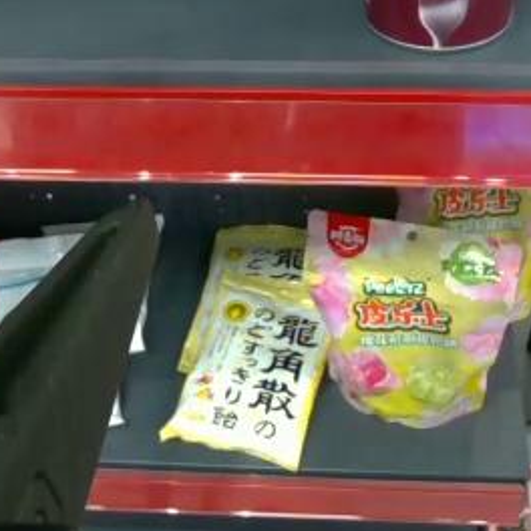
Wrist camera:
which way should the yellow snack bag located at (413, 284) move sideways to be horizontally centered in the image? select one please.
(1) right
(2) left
(2)
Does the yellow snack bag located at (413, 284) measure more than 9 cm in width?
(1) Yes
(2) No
(1)
